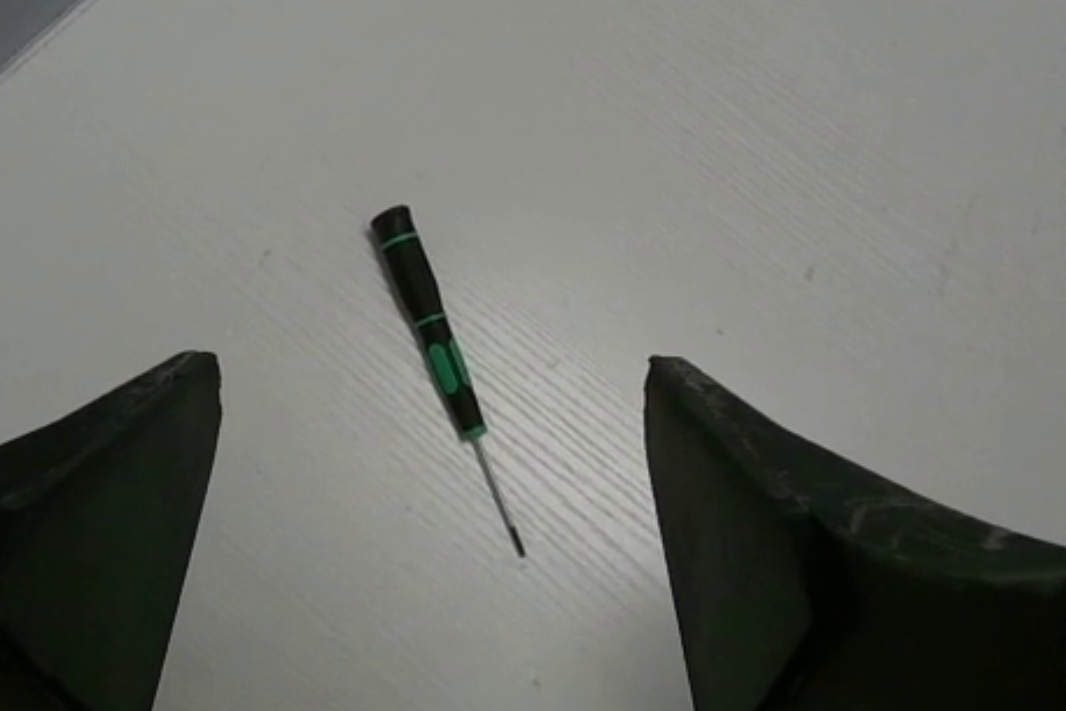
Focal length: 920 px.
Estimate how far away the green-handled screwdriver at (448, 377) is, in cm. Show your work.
Physical span: about 13.8 cm
Edge pixels: (386, 210), (508, 535)
Span in pixels = sqrt((508 - 386)^2 + (535 - 210)^2) = 347 px
Distance = focal length * physical span / span in pixels = 920 * 13.8 / 347 = 36.6 cm
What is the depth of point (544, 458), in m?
0.368
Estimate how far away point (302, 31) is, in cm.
41.2
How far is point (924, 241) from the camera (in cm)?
41.8
